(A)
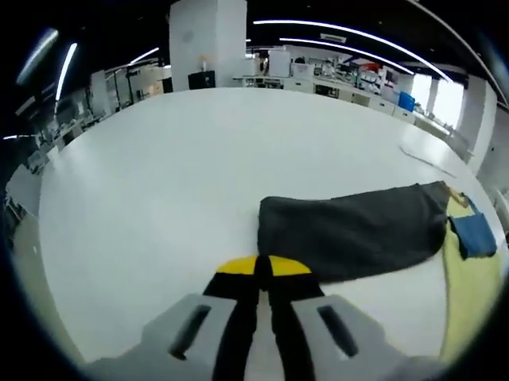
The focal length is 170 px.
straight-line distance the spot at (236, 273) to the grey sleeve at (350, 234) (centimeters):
12
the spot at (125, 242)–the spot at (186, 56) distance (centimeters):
310
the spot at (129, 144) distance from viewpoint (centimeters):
33
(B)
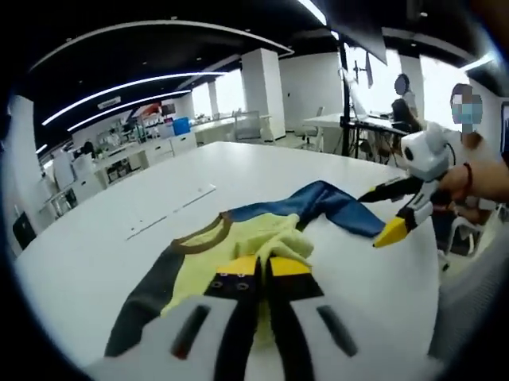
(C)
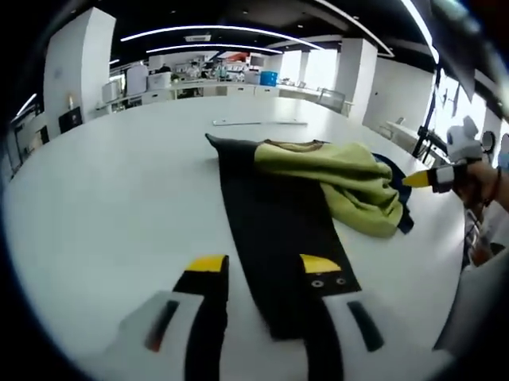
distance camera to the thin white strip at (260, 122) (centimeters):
46
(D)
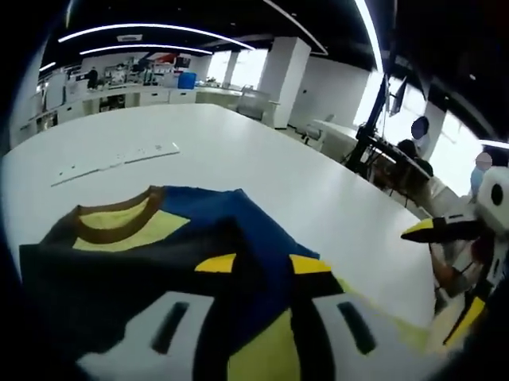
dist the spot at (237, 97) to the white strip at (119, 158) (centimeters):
289
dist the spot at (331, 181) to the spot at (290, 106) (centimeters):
431
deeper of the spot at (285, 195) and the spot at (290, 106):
spot at (290, 106)
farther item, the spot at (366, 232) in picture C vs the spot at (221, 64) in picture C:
spot at (221, 64) in picture C
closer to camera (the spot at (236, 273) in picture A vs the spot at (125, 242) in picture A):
spot at (236, 273) in picture A
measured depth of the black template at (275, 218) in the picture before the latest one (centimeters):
17
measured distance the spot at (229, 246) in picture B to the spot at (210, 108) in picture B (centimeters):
694
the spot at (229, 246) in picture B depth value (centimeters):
27
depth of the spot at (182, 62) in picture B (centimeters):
344
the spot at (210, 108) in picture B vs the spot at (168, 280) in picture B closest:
spot at (168, 280) in picture B
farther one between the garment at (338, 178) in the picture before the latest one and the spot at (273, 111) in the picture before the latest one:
spot at (273, 111) in the picture before the latest one
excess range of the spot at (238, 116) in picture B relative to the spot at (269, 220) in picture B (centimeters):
256
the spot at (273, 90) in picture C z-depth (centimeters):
226
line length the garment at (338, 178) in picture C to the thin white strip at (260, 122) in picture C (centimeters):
33
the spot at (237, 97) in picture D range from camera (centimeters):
266
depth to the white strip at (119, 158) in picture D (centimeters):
23
